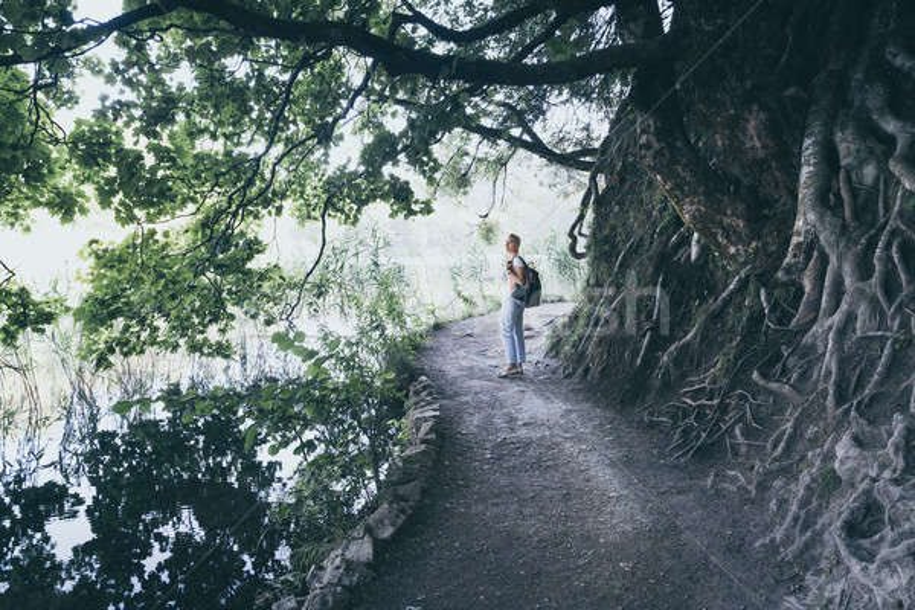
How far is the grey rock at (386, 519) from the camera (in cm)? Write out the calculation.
Endpoints: (402, 506), (372, 536)
Physical size ≈ 29.8 cm
Size in the image = √((402 - 372)² + (536 - 506)²) = 42 px
Focal length ≈ 510 px
Depth = focal length × physical size / size in the image = 510 × 29.8 / 42 = 361.9 cm
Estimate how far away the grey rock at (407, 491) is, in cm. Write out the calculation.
Endpoints: (387, 492), (422, 492)
Physical size ≈ 27.4 cm
Size in the image = 422 - 387 = 35 px
Depth = focal length × physical size / size in the image = 510 × 27.4 / 35 = 399.3 cm
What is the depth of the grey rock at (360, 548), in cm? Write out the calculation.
Endpoints: (343, 552), (374, 552)
Physical size ≈ 19.7 cm
Size in the image = 374 - 343 = 31 px
Depth = focal length × physical size / size in the image = 510 × 19.7 / 31 = 324.1 cm
